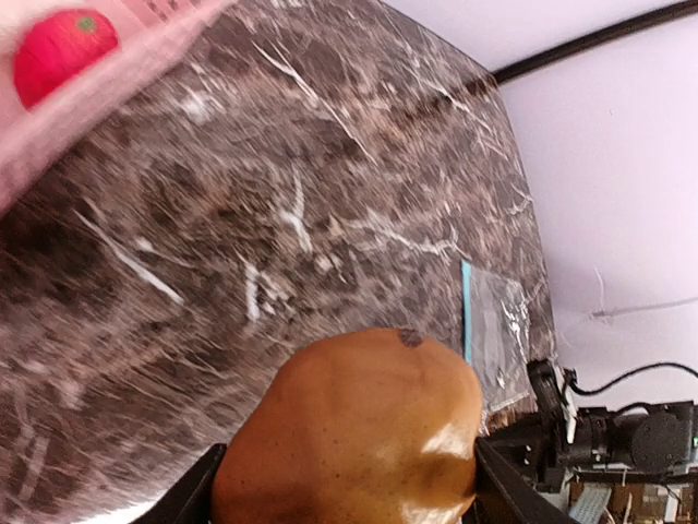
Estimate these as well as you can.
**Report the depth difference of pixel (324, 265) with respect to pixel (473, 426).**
Pixel (324, 265) sits 0.23 m further back.

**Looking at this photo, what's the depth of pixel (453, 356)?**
Around 0.09 m.

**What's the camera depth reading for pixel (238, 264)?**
The depth is 0.25 m.

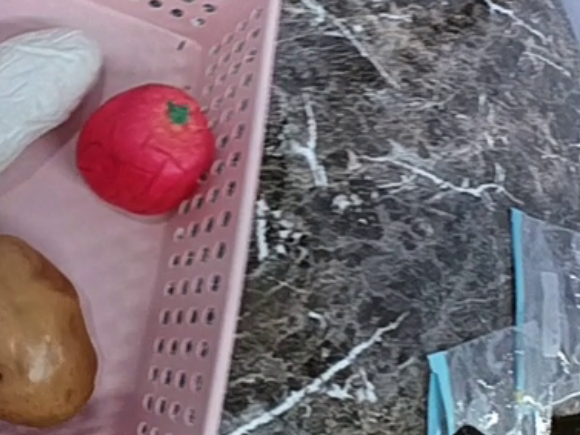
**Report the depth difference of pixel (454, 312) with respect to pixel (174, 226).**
Pixel (454, 312) sits 0.14 m further back.

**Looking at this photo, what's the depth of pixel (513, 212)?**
Around 0.50 m.

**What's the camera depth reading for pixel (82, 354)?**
The depth is 0.21 m.

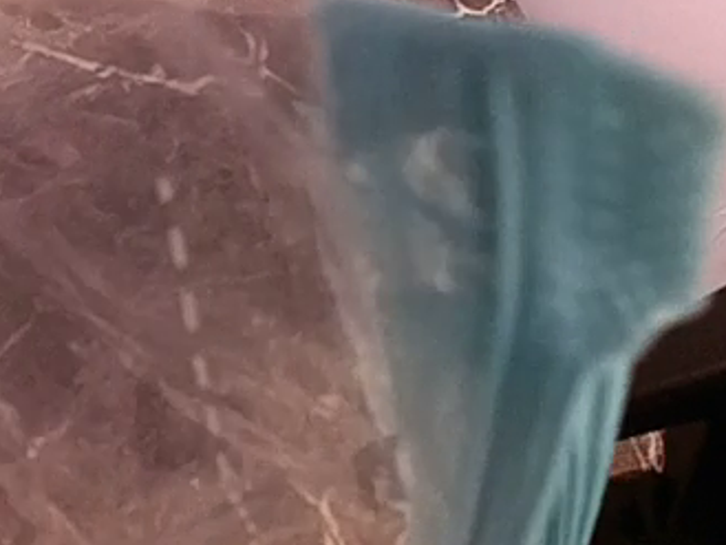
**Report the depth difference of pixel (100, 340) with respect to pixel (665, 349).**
Pixel (100, 340) sits 0.11 m further back.

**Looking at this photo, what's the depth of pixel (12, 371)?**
Around 0.20 m.

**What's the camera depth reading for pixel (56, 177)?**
The depth is 0.25 m.

